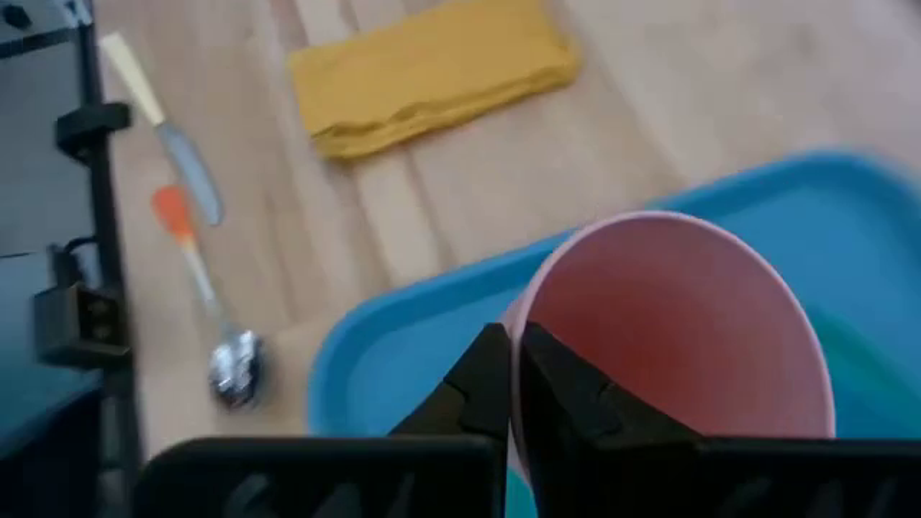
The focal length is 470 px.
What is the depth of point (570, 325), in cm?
14.5
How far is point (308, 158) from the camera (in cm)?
37.2
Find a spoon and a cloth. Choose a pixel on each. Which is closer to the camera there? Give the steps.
Spoon: at (238, 366), depth ≈ 30.2 cm
Cloth: at (395, 84), depth ≈ 38.5 cm
Comparison: 30.2 < 38.5
Closer to the camera: spoon
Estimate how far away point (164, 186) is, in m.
0.365
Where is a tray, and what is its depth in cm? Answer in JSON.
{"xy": [820, 207], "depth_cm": 34.5}
